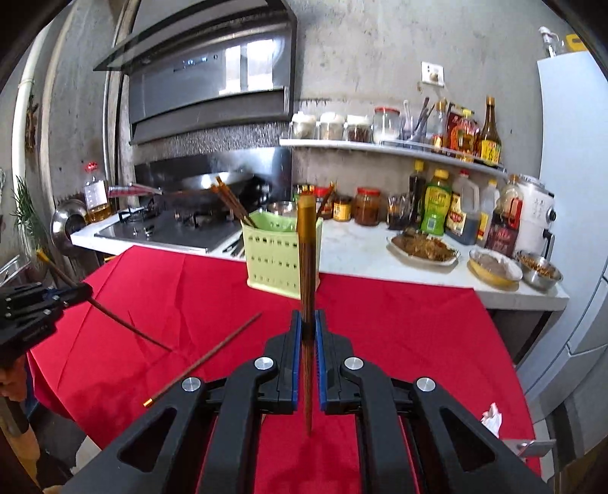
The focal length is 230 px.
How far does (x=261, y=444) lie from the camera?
0.648ft

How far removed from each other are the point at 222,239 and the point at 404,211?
0.620 meters

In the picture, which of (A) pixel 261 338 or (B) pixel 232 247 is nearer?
(A) pixel 261 338

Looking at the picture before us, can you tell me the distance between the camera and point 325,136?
2.291ft

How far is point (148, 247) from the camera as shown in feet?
2.018

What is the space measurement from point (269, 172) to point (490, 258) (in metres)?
0.844

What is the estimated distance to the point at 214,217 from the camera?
0.773 metres

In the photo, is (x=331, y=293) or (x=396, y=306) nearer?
(x=396, y=306)

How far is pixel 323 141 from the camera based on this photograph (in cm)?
66.9

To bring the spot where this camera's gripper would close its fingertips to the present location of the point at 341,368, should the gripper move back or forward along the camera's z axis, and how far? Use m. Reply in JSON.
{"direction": "back", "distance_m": 0.057}

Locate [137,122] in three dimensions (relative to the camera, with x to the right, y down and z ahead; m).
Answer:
(-0.883, -0.717, 0.818)

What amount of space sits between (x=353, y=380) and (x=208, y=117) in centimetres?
104.4

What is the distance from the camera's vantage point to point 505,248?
1.836ft

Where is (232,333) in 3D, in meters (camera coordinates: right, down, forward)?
(-0.119, 0.117, 0.350)

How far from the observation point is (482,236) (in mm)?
682

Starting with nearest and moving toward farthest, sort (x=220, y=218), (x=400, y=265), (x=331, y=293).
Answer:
(x=331, y=293) < (x=400, y=265) < (x=220, y=218)

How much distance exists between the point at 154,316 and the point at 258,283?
223mm

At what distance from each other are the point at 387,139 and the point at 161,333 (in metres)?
0.775

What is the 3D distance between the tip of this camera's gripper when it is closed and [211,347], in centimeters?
26.2

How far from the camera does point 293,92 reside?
71.8cm

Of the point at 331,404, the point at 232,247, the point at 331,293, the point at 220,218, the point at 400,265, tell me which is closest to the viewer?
the point at 331,404

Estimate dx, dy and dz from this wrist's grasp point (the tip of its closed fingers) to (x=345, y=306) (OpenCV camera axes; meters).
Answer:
(0.069, 0.049, 0.293)

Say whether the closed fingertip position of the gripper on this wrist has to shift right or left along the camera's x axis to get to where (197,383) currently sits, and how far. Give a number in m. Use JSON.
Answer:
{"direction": "left", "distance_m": 0.035}

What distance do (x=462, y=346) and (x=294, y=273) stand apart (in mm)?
330

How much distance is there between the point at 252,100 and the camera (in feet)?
2.385

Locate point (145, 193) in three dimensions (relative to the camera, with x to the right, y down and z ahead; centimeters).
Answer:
(-50.6, -20.9, 58.5)
